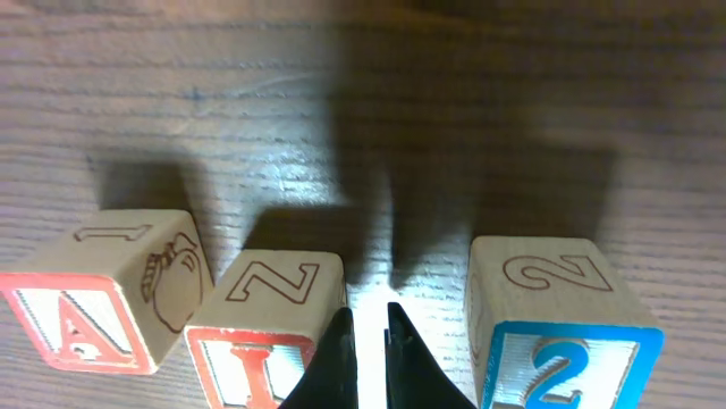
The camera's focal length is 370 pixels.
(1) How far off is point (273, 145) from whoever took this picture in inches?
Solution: 3.5
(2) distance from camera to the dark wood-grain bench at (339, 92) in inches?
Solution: 3.2
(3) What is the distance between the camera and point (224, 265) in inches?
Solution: 4.2
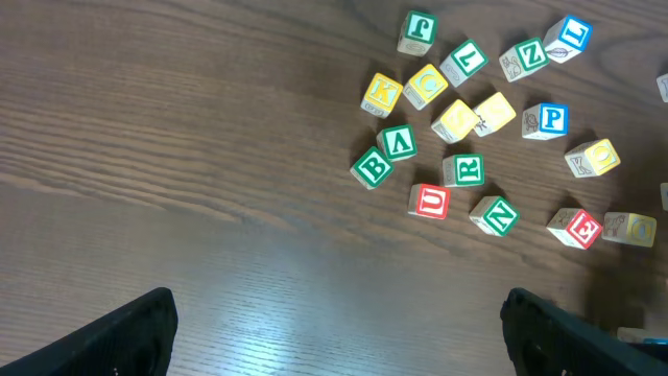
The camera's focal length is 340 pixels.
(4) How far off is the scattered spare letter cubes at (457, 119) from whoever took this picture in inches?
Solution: 13.2
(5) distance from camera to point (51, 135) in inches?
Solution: 13.3
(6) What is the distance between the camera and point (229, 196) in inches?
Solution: 13.6
